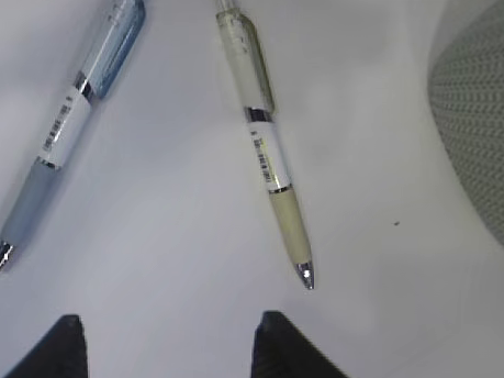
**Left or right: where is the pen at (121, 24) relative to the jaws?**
That's left.

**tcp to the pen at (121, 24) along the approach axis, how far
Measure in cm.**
14.3 cm more.

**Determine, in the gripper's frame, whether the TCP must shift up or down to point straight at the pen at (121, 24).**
Shift up.

